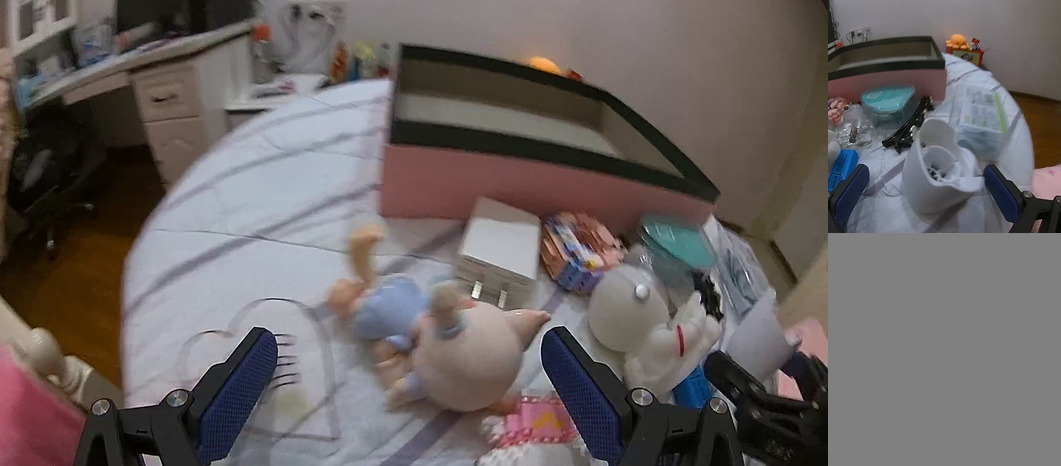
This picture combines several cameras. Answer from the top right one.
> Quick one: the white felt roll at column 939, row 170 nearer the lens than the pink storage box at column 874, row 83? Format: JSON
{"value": true}
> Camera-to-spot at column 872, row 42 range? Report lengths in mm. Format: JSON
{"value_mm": 304}
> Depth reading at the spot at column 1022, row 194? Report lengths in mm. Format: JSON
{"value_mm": 65}
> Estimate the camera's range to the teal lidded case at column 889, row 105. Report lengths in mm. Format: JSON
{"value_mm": 132}
